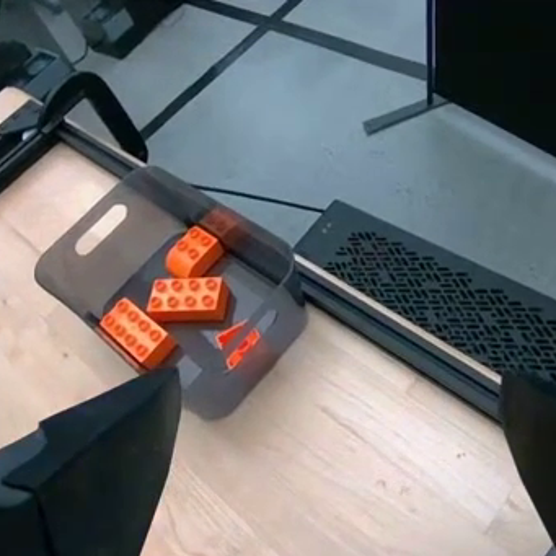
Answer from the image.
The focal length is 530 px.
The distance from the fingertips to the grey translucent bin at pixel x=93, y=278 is 413 mm.
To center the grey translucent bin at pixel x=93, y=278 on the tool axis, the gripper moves 196 mm to the left and 94 mm down.
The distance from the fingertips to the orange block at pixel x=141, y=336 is 356 mm.
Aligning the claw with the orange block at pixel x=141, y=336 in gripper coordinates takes 143 mm to the left and 128 mm down.
